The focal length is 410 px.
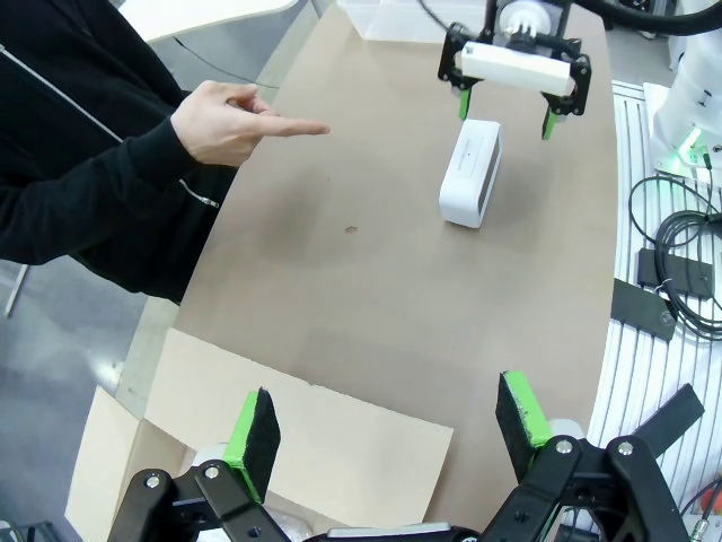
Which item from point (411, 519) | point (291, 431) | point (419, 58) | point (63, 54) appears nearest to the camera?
point (411, 519)

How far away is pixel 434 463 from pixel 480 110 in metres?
0.501

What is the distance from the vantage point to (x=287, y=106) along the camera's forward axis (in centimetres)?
69.6

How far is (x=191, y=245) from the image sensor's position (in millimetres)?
705

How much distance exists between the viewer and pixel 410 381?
0.472 metres

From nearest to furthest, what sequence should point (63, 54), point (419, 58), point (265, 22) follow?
point (63, 54)
point (419, 58)
point (265, 22)

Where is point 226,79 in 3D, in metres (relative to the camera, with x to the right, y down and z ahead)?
(-0.786, -1.149, 2.120)

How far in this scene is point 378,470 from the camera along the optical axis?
34.2cm

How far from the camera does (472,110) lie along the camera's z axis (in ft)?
1.904

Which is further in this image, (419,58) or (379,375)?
(419,58)

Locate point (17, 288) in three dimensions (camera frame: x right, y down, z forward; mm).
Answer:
(-2373, 90, 2110)

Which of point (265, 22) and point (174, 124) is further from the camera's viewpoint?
point (265, 22)

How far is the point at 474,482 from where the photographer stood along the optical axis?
1.343 feet

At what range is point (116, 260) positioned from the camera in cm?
61.1

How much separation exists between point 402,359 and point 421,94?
422 mm

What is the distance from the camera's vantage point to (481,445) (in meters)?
0.423

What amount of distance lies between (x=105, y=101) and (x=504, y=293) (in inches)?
24.53

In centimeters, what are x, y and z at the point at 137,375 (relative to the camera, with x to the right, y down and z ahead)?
(-101.7, 45.5, 163.3)

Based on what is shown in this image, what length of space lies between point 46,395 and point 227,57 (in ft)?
7.486

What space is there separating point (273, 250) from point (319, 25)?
53.3cm

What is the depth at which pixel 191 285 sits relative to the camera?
0.617 metres

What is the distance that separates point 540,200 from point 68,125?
0.665 meters

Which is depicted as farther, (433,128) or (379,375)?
(433,128)
